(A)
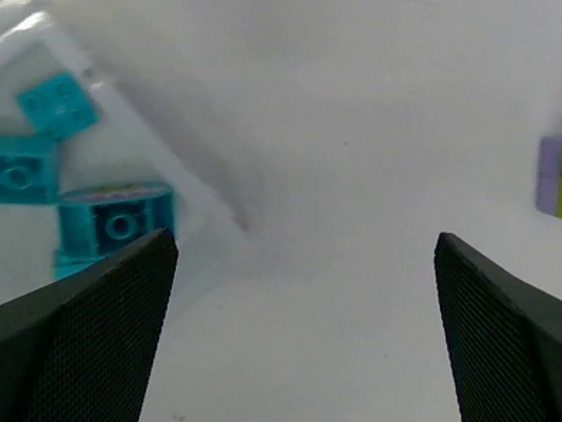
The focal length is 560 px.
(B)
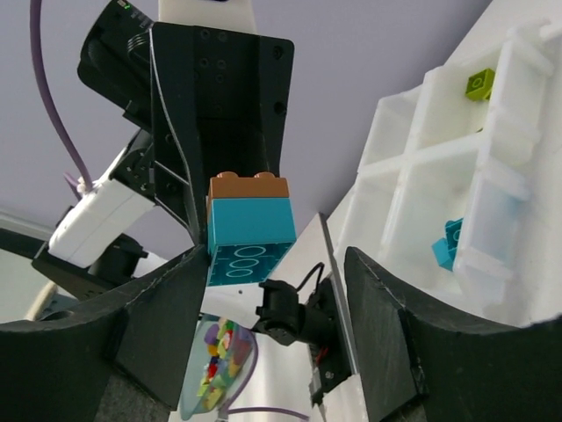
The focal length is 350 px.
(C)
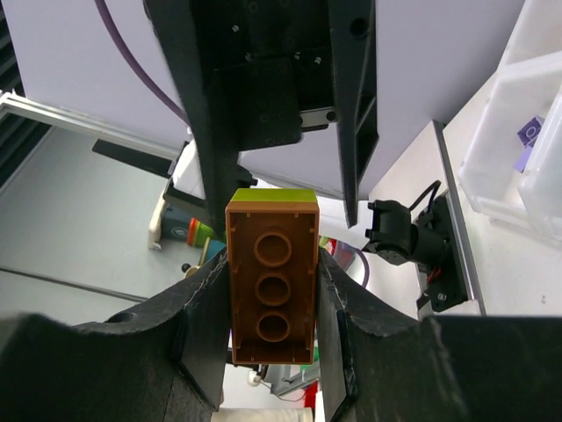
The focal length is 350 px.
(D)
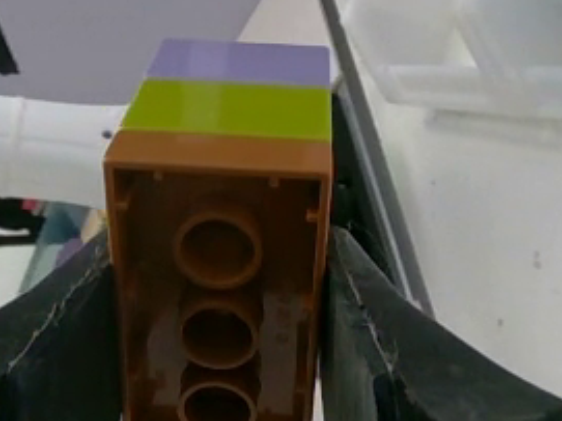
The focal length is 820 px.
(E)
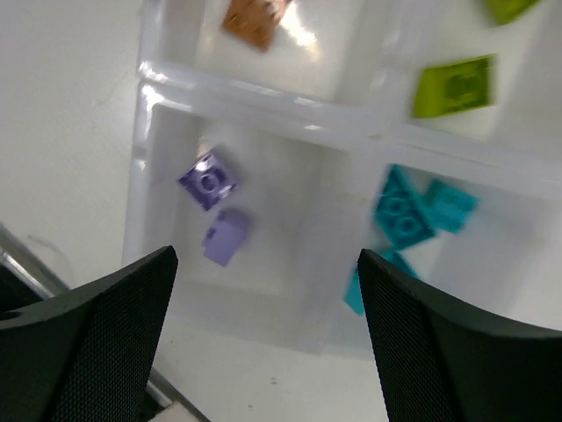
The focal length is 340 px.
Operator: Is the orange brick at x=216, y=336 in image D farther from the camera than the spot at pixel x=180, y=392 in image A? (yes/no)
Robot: no
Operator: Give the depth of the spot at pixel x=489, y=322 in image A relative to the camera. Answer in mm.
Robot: 100
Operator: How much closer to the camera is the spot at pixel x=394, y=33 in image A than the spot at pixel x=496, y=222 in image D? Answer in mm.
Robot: 75
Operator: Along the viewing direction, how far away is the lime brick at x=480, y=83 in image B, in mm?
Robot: 463
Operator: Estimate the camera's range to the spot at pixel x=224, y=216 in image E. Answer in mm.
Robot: 253
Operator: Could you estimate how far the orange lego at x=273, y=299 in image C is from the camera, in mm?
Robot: 126
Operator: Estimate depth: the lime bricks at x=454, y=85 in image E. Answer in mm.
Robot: 223
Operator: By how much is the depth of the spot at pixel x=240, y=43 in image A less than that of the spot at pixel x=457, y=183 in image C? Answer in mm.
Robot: 246
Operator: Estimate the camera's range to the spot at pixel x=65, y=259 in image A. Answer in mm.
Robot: 315
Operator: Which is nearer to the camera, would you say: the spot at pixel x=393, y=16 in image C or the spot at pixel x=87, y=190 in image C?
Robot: spot at pixel x=393, y=16 in image C
